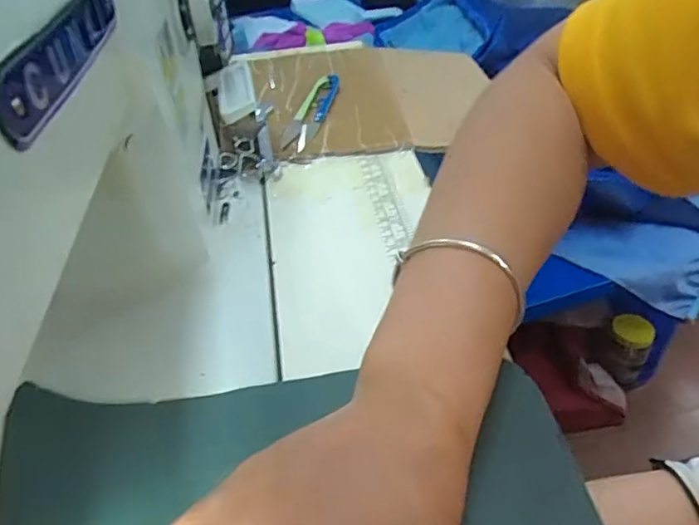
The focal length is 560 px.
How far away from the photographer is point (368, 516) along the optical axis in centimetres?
17.0

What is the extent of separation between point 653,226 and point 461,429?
1.919ft

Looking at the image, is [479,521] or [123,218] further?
[123,218]

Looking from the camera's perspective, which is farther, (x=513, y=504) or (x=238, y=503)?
(x=513, y=504)

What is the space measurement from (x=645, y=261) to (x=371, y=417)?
583 millimetres

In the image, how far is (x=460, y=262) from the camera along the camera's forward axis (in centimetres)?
24.7

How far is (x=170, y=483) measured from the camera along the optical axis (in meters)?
0.268

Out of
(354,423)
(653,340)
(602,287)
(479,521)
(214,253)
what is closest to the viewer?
(354,423)

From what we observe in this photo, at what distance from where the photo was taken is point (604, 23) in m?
0.269

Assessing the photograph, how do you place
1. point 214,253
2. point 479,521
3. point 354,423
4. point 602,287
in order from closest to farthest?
point 354,423
point 479,521
point 214,253
point 602,287

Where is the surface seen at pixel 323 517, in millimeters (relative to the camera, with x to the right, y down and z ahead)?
(-8, 78, 170)

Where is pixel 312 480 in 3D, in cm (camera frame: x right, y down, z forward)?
(-1.2, 7.1, 18.2)

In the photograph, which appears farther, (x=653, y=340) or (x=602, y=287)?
(x=653, y=340)

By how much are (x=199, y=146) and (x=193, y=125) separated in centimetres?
1.5

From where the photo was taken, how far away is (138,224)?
0.310m

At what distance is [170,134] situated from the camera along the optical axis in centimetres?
31.1

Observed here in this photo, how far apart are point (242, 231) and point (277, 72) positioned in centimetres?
25.0

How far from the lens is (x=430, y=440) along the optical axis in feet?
0.647

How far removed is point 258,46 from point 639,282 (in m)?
0.697

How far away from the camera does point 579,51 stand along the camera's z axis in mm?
274

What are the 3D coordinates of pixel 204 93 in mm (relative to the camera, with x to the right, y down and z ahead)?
(-107, -125, 411)

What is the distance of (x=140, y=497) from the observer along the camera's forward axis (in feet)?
0.865
